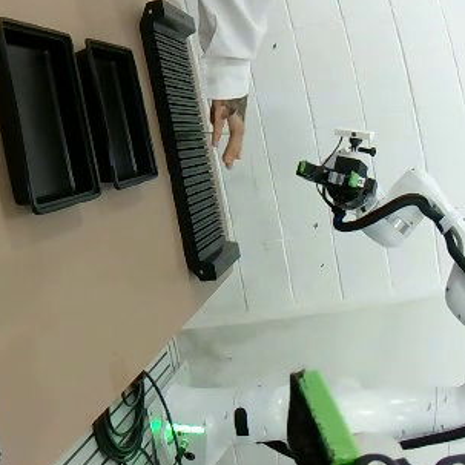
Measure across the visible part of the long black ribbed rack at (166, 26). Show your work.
Physical size ≈ 47.1 cm
Edge pixels: (162, 1), (217, 278)
Apparent size = sqrt((217 - 162)^2 + (278 - 1)^2) = 282 px
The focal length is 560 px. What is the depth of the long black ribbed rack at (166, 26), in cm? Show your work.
Distance from the camera = focal length * physical size / apparent size = 560 * 47.1 / 282 = 93.5 cm
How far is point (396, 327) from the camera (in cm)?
191.6
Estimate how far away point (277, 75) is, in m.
1.976
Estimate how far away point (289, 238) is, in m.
2.071
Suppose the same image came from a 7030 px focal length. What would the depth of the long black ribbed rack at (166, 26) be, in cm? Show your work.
Distance from the camera = focal length * physical size / apparent size = 7030 * 47.1 / 282 = 1174.2 cm
